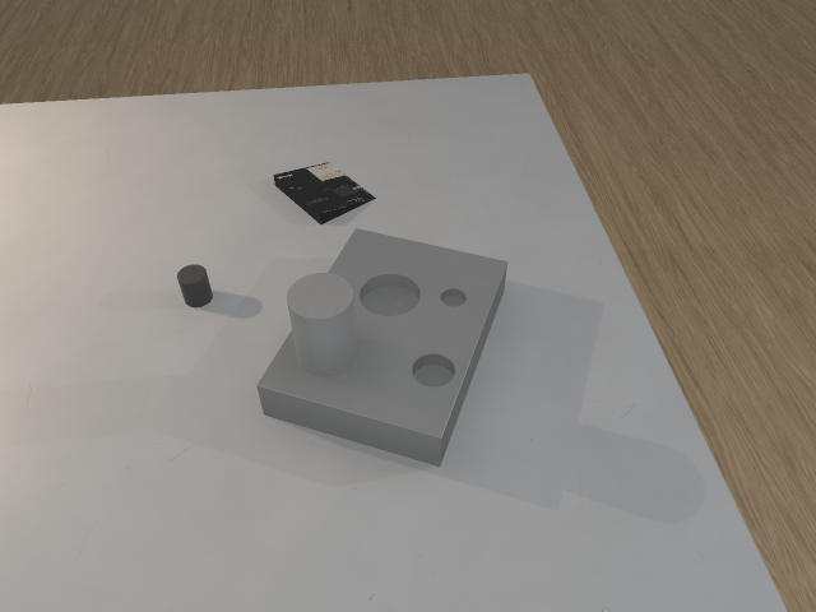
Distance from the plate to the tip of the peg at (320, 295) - 6.1 centimetres
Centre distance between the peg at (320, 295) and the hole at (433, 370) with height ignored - 8.1 centimetres
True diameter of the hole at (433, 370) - 3.2 centimetres
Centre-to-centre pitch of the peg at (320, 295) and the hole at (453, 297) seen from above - 11.4 centimetres
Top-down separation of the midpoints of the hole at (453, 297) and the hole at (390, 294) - 5.2 centimetres
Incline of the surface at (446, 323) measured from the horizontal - 0°
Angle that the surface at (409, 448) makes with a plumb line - 0°
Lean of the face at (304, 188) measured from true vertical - 79°
